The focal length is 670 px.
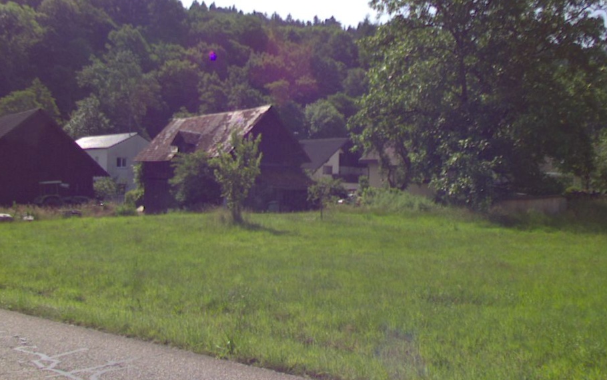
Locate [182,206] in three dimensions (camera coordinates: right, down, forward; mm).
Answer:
(-8376, 1135, 45449)

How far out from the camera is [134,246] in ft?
75.1

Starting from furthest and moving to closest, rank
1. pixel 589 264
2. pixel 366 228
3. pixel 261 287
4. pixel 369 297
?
1. pixel 366 228
2. pixel 589 264
3. pixel 261 287
4. pixel 369 297

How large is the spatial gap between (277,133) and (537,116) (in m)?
19.2

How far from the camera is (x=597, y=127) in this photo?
1648 inches

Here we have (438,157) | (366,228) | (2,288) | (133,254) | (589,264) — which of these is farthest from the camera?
(438,157)

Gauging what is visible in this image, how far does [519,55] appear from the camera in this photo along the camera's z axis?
39990 mm

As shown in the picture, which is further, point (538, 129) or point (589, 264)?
point (538, 129)

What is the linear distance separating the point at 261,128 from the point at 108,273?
31.2 m

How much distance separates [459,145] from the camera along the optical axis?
3759 centimetres

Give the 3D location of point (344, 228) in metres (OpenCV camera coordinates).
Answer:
(1.84, 1.69, 30.78)

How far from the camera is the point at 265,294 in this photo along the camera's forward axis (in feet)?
40.6

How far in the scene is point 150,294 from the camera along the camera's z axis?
40.0ft

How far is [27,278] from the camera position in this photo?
15.0 m

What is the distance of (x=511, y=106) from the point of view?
34.5 metres

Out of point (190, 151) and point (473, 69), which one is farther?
point (190, 151)

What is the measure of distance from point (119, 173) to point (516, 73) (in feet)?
167

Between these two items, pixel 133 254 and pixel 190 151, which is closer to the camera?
pixel 133 254

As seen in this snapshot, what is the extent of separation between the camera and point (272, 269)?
15962mm

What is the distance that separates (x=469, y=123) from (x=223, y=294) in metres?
29.1

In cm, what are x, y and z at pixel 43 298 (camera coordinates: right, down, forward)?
(-521, 212, 1309)

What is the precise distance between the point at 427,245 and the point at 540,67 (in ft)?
56.2

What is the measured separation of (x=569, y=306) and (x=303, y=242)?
14.6 meters
